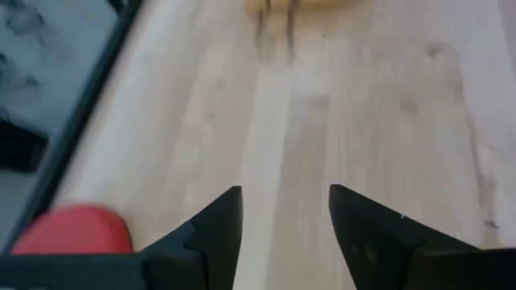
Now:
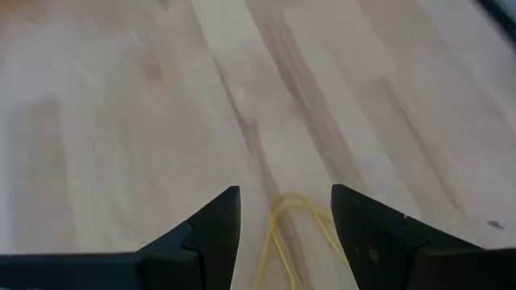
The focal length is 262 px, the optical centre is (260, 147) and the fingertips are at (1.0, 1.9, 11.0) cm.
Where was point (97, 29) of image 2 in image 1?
[370, 57]
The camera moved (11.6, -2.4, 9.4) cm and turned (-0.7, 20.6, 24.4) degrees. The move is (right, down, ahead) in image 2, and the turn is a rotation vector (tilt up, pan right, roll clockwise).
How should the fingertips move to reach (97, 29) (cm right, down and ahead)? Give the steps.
In image 1: (370, 57)
Lens distortion: small
Corrected for the turn = (370, 57) rotated by (0.7, -20.6, -24.4) degrees = (229, 42)
Parallax in x = 229 - 97 = 132 px
Pixels from centre = 229 - 260 = -31 px
Depth = (focal length * move right - pixels from centre * move ahead) / parallax = (262 * 11.6 - (-31) * 9.4) / 132 = (3039.2 - (-291.4)) / 132 = 3330.6 / 132 = 25.2 cm
Right of the camera: about -15.9 cm
Down from the camera: about -11.5 cm
Offset = (right, down, depth) - fingertips = (-15.9, -11.5, 25.2) - (1.0, 1.9, 11.0) = (-16.9, -13.4, 14.2) cm
Is that point where the fingertips would close? no
